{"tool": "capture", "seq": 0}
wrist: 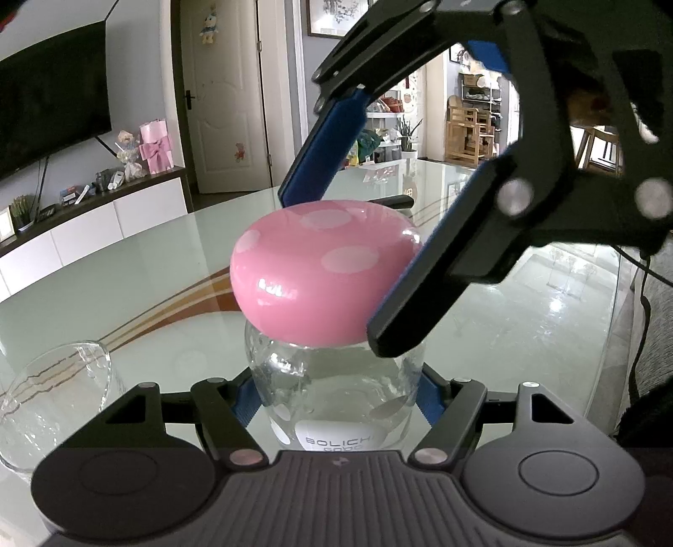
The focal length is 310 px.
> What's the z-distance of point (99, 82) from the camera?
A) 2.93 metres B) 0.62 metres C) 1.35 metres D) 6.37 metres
C
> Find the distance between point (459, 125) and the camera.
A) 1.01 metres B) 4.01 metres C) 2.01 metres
B
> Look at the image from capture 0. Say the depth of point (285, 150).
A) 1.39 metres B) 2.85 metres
B
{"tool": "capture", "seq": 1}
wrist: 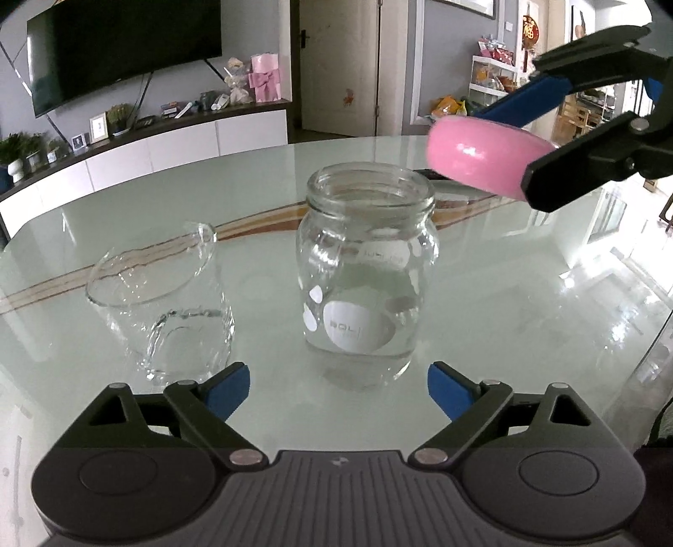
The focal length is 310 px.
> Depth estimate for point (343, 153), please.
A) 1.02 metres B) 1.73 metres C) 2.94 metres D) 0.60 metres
D
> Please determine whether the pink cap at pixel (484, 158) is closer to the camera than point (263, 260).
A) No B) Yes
B
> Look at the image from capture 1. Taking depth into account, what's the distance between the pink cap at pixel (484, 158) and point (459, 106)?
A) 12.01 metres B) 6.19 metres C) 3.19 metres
C
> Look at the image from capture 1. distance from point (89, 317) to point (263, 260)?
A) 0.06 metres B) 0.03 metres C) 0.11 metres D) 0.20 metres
D
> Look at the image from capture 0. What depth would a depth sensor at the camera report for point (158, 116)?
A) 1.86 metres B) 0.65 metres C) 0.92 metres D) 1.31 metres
A
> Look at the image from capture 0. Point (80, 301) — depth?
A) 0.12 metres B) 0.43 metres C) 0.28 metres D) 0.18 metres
B
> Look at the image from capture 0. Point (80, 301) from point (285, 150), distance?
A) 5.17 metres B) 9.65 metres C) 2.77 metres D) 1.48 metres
C
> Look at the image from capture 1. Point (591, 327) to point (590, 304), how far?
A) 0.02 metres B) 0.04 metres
B
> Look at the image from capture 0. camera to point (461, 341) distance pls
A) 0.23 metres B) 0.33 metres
B
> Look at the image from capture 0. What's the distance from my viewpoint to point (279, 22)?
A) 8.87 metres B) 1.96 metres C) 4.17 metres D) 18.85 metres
B
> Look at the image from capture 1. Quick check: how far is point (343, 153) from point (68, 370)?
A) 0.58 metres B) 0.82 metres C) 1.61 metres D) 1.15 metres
A
